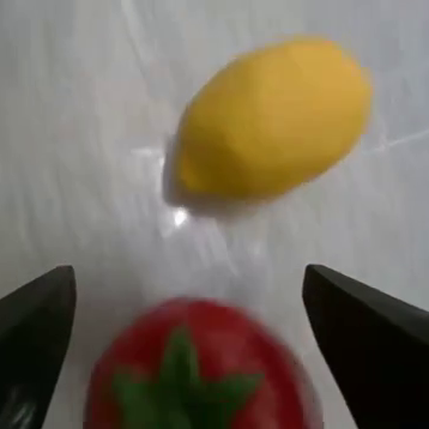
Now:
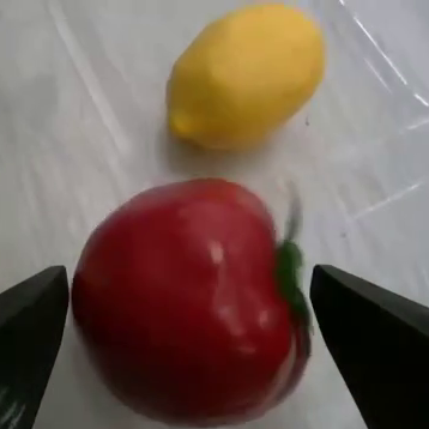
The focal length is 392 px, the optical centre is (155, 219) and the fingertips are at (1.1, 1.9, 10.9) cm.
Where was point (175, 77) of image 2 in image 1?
[187, 121]
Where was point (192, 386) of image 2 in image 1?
out of view
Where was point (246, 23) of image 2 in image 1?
[275, 75]
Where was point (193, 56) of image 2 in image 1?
[208, 106]
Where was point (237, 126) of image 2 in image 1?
[252, 189]
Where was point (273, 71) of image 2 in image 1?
[300, 144]
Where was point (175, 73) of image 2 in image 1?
[187, 117]
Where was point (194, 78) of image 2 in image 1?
[206, 136]
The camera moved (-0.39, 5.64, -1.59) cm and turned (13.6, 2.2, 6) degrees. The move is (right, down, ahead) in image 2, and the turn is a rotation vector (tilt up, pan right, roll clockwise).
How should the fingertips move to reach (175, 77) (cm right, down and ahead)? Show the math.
Same point in image 1: (187, 121)
Lens distortion: small
With the camera's turn undone = (187, 121) rotated by (-13.6, -2.2, -6) degrees = (166, 214)
Parallax in y = 214 - 77 = 137 px
Pixels from centre = 214 - 219 = -5 px
Depth = (focal length * move down - pixels from centre * move ahead) / parallax = (392 * 5.64 - (-5) * (-1.59)) / 137 = (2210.88 - 7.95) / 137 = 2202.93 / 137 = 16.1 cm
Right of the camera = (x - centre x) * depth / focal length = (175 - 155) * 16.1 / 392 = 0.8 cm
Down from the camera = (y - centre y) * depth / focal length = (77 - 219) * 16.1 / 392 = -5.8 cm
Offset = (right, down, depth) - fingertips = (0.8, -5.8, 16.1) - (1.1, 1.9, 10.9) = (-0.3, -7.7, 5.2) cm
If I closed now, would that point be between the fingertips? no
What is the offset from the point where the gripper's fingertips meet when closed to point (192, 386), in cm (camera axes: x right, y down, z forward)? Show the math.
Same point in image 1: out of view, so can't triangulate
Depth by eye: about 8.9 cm
Right of the camera = (x - centre x) * depth / focal length = (192 - 155) * 8.9 / 392 = 0.8 cm
Down from the camera = (y - centre y) * depth / focal length = (386 - 219) * 8.9 / 392 = 3.8 cm
Offset = (right, down, depth) - fingertips = (0.8, 3.8, 8.9) - (1.1, 1.9, 10.9) = (-0.3, 1.9, -2.0) cm
If I closed now, would that point be between the fingertips? maybe
